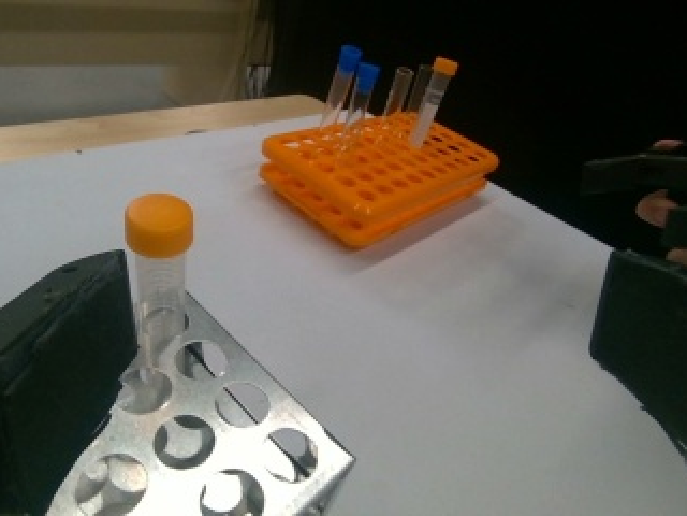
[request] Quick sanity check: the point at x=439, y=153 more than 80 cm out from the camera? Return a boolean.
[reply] false
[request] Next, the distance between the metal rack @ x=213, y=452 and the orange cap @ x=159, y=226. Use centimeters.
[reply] It comes to 7.2 cm.
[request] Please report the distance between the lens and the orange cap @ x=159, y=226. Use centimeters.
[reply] It's about 13.8 cm away.
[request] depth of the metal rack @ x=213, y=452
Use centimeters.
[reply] I'd estimate 14.2 cm.
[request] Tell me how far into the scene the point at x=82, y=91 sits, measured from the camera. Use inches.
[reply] I'd estimate 71.4 in.
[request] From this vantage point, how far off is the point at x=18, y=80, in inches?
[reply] The point at x=18, y=80 sits about 60.6 in away.
